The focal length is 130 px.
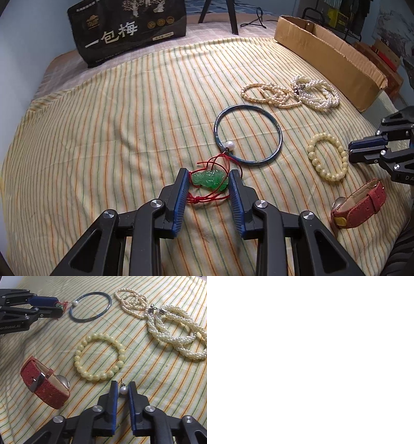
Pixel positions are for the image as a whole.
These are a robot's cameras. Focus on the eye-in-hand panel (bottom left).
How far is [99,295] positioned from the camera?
198 mm

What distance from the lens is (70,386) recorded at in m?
0.139

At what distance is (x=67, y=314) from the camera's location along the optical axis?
0.194m

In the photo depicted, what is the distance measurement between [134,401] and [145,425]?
0.079 ft

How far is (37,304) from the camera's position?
7.33 inches

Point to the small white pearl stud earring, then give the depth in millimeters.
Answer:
[123,390], 121 millimeters

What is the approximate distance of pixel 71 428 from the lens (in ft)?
0.229

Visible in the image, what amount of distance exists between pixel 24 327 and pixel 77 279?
0.182 m

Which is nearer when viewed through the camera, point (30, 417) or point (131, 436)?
point (131, 436)

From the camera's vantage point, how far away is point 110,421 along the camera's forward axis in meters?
0.074

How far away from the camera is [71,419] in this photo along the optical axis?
0.260ft

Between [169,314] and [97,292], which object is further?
[97,292]

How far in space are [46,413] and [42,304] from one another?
6.92 inches

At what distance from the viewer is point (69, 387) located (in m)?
0.139

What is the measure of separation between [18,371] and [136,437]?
186mm

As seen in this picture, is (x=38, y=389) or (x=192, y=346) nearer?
(x=38, y=389)

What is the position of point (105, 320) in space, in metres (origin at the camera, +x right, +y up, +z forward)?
(0.001, 0.054, 0.168)

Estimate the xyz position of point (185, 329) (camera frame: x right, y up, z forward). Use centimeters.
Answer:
(10.5, 3.8, 13.5)
